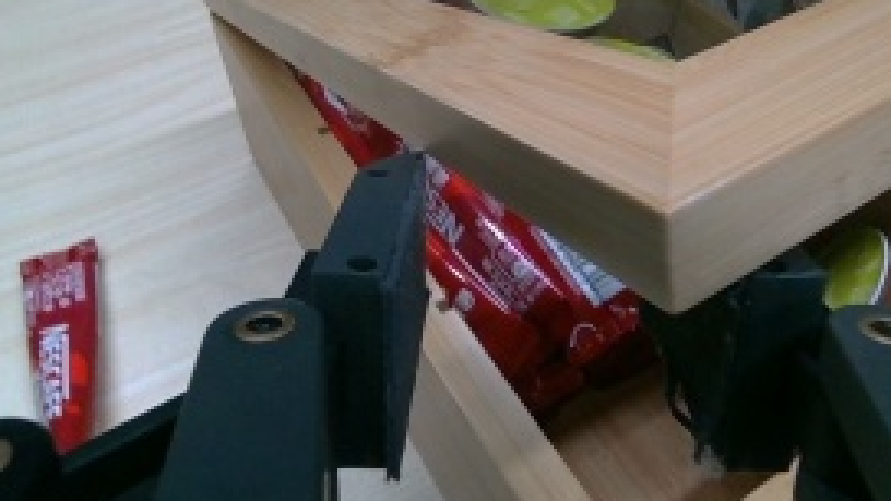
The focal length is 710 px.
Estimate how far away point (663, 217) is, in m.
0.063
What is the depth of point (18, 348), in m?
0.239
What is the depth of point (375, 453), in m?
0.077
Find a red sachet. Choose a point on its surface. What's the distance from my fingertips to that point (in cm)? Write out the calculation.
Where the fingertips would meet: pixel (539, 227), depth ≈ 11.4 cm
Red sachet: pixel (57, 273), depth ≈ 24.9 cm
Ahead = object depth - fingertip depth = 24.9 - 11.4 = 13.5 cm
Right of the fingertips ≈ -15.8 cm
Down from the fingertips ≈ 2.5 cm
Distance = √(ahead² + right² + down²) = √(13.5² + (-15.8)² + 2.5²) = 20.9 cm
